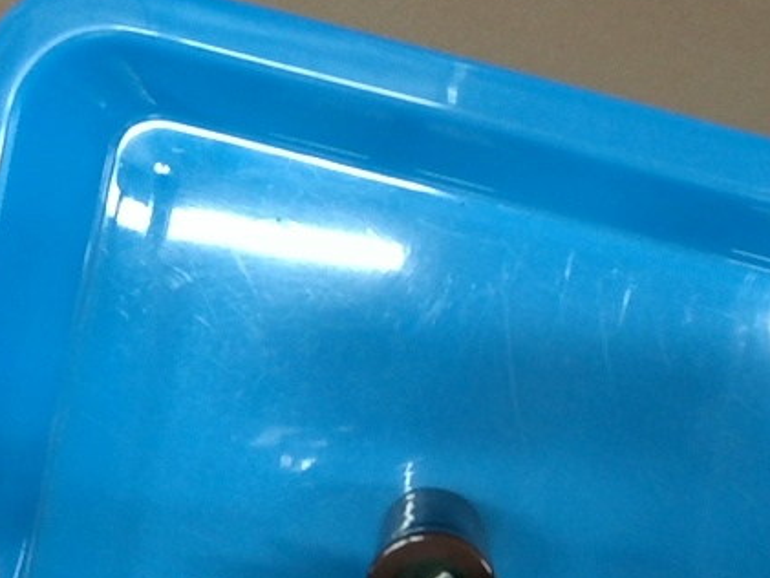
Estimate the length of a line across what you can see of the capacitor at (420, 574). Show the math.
Actual size ≈ 2.7 cm
Edges: (368, 574), (492, 574)
Size in pixels = 492 − 368 = 124 px
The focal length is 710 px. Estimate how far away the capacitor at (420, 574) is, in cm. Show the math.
Distance = focal length × actual size ÷ size in pixels = 710 × 2.7 ÷ 124 = 15.5 cm
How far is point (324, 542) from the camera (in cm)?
19.9
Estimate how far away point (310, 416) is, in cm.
19.5
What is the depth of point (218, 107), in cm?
17.8
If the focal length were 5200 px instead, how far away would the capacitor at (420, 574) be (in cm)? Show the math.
Distance = focal length × actual size ÷ size in pixels = 5200 × 2.7 ÷ 124 = 113.2 cm
